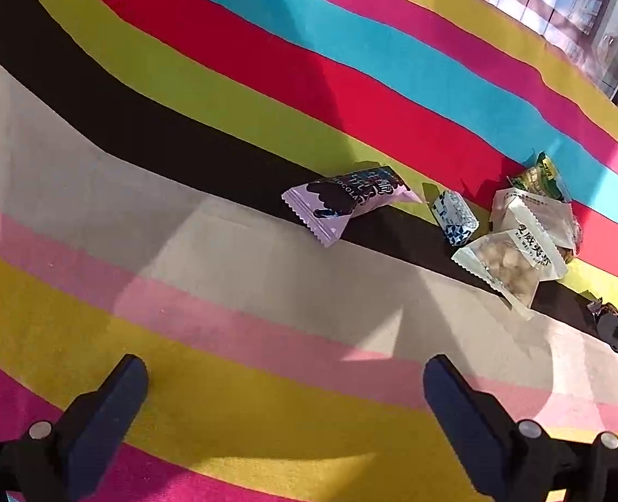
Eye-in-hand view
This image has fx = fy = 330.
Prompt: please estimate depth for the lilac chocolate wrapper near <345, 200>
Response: approx. 17.5 cm

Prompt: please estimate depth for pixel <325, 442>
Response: approx. 10.8 cm

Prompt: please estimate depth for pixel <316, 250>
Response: approx. 16.9 cm

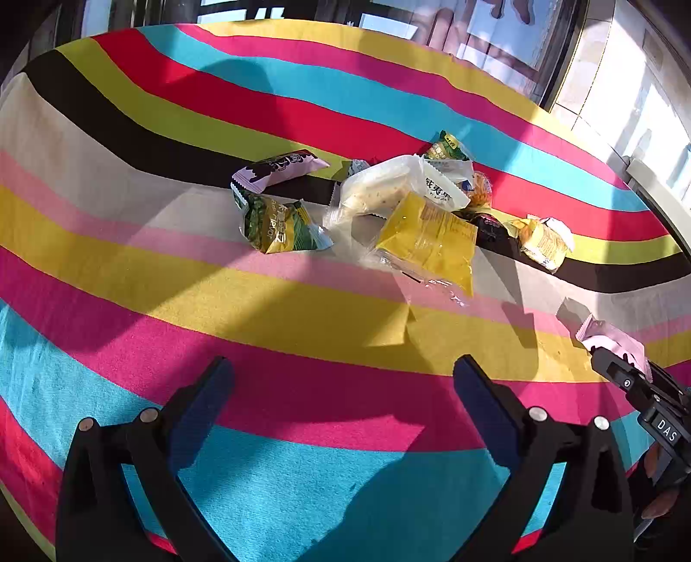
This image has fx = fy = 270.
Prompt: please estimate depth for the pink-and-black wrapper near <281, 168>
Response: approx. 20.2 cm

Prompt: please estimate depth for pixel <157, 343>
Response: approx. 10.9 cm

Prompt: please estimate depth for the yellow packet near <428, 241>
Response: approx. 15.3 cm

